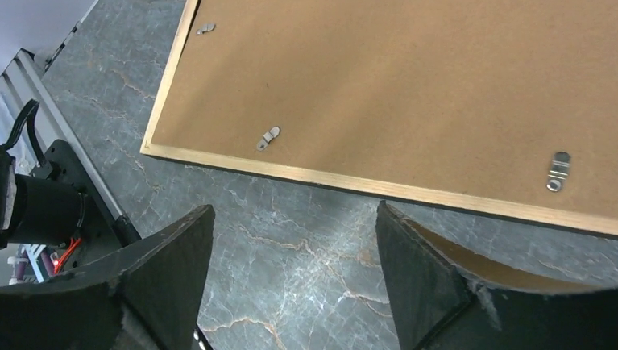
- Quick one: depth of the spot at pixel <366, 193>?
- 23.7 cm.
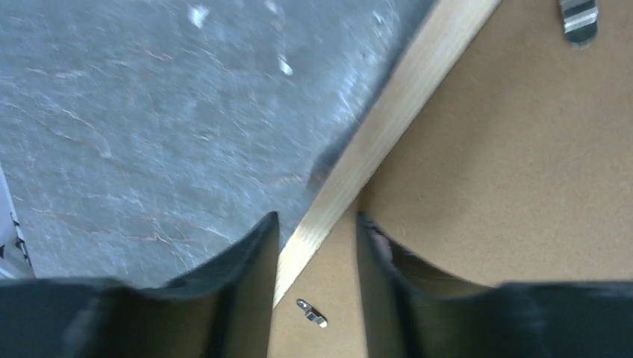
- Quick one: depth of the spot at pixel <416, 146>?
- 13.1 cm.
